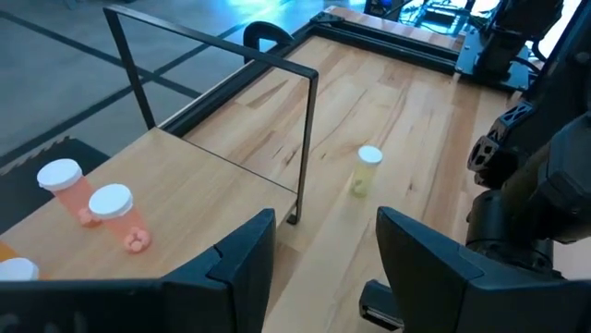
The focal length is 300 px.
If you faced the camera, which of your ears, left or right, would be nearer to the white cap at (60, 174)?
right

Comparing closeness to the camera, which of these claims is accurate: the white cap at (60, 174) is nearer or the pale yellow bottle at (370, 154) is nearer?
the white cap is nearer

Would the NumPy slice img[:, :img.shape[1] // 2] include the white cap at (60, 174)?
yes

